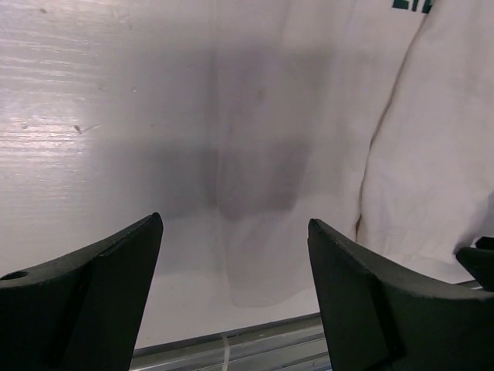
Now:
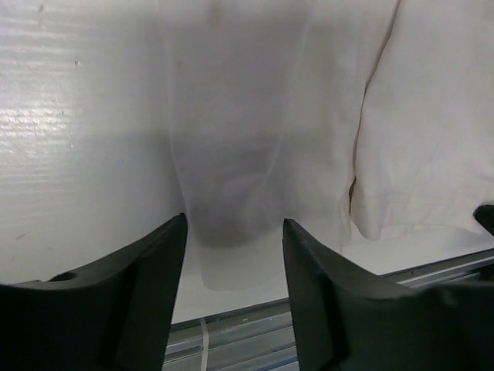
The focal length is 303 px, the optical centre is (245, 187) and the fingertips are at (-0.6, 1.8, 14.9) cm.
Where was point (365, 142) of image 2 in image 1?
[370, 186]
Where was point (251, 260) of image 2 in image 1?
[272, 280]
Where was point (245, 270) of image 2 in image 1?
[266, 290]
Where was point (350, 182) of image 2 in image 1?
[356, 218]
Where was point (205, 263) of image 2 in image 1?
[233, 283]
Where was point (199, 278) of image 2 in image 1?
[228, 296]
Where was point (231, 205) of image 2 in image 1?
[260, 234]
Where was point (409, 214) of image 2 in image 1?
[405, 246]
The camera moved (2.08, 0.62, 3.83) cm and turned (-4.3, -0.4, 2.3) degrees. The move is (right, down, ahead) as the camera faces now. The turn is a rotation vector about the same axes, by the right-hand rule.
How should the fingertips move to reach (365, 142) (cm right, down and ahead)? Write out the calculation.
In image 1: (370, 186)
Lens distortion: small
Without the rotation = (370, 186) rotated by (4.3, 0.4, -2.3) degrees = (372, 158)
Disparity in y = 158 - 142 = 16 px
Pixels from centre = 158 - 187 = -29 px
Depth = (focal length * move down - pixels from centre * move ahead) / disparity = (303 * 0.62 - (-29) * 3.83) / 16 = (187.86 - (-111.07)) / 16 = 298.93 / 16 = 18.7 cm
Right of the camera = (x - centre x) * depth / focal length = (365 - 245) * 18.7 / 303 = 7.4 cm
Down from the camera = (y - centre y) * depth / focal length = (142 - 187) * 18.7 / 303 = -2.8 cm
From the fingertips = (right, down, depth) - fingertips = (7.4, -2.8, 18.7) - (-0.6, 1.8, 14.9) = (8.0, -4.6, 3.8) cm
Would the fingertips close on that exact spot? no
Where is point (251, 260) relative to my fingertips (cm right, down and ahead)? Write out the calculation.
In image 1: (272, 280)
Lens distortion: small
Without the rotation = (272, 280) rotated by (4.3, 0.4, -2.3) degrees = (277, 255)
Disparity in x = 277 - 251 = 26 px
Pixels from centre = 277 - 245 = 32 px
Depth = (focal length * move right - pixels from centre * move ahead) / disparity = (303 * 2.08 - 32 * 3.83) / 26 = (630.24 - 122.56) / 26 = 507.68 / 26 = 19.5 cm
Right of the camera = (x - centre x) * depth / focal length = (251 - 245) * 19.5 / 303 = 0.4 cm
Down from the camera = (y - centre y) * depth / focal length = (260 - 187) * 19.5 / 303 = 4.7 cm
From the fingertips = (right, down, depth) - fingertips = (0.4, 4.7, 19.5) - (-0.6, 1.8, 14.9) = (1.0, 2.9, 4.6) cm
Would the fingertips close on that exact spot? no
